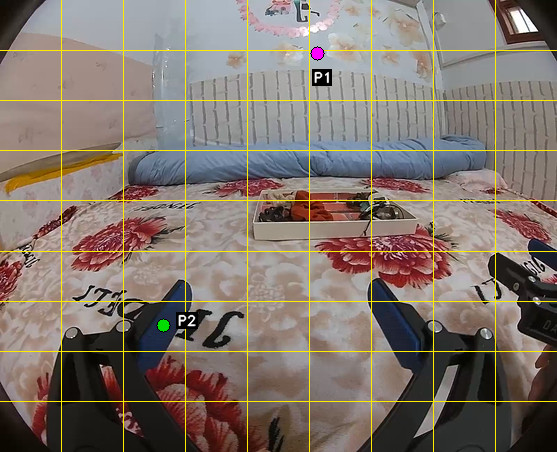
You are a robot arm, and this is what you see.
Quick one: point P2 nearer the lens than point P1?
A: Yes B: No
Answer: A
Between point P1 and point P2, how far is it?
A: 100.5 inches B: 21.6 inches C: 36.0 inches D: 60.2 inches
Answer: D
